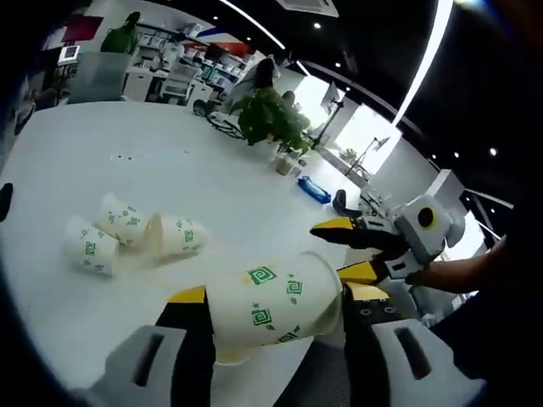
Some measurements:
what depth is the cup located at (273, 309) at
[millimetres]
That's 87mm.
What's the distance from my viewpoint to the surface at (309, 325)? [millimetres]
87mm from the camera.
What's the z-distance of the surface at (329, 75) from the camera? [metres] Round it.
Maybe 4.35m.
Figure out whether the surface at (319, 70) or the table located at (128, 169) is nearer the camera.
The table located at (128, 169) is closer to the camera.
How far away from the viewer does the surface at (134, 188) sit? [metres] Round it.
The depth is 0.30m.
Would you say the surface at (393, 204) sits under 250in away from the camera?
Yes.
